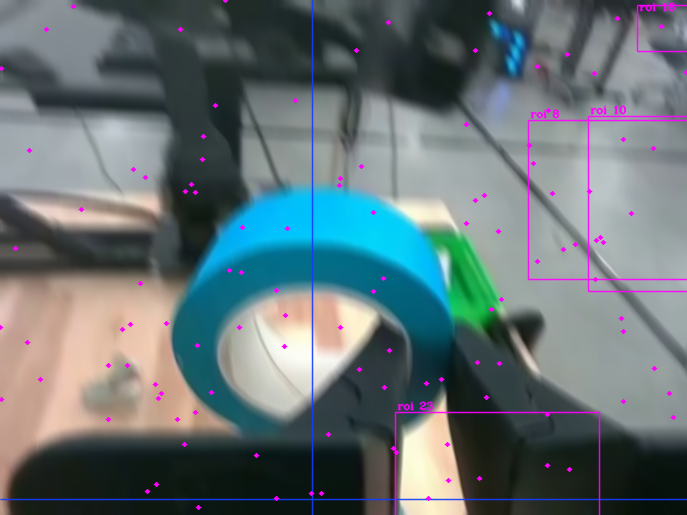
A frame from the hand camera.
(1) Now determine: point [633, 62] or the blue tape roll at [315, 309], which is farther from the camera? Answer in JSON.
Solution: {"result": "point [633, 62]"}
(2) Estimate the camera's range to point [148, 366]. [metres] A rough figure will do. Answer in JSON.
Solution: {"result_m": 0.5}
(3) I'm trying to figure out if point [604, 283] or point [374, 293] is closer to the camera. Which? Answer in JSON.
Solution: {"result": "point [374, 293]"}
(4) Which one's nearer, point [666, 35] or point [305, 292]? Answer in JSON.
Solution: {"result": "point [305, 292]"}
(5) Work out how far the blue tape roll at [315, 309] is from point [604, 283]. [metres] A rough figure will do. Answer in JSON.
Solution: {"result_m": 2.0}
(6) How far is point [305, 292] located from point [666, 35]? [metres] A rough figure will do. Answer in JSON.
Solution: {"result_m": 6.5}
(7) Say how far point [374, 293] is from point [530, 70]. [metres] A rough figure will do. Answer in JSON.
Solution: {"result_m": 5.6}
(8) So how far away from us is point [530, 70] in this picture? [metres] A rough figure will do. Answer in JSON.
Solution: {"result_m": 4.9}
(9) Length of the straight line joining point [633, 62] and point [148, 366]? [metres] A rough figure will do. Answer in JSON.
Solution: {"result_m": 6.5}
